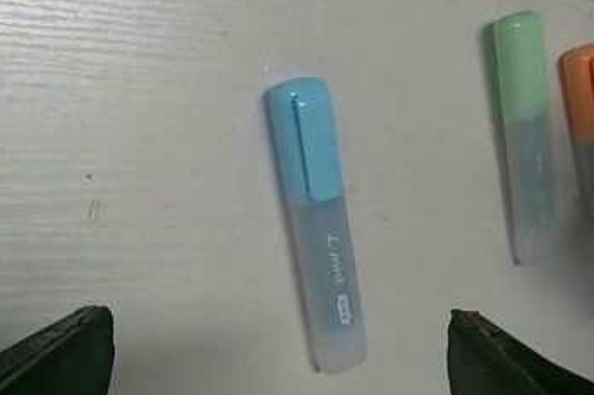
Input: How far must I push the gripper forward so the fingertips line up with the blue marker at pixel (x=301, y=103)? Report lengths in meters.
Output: 0.113 meters
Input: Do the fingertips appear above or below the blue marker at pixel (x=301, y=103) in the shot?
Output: below
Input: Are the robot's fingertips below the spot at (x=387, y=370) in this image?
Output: no
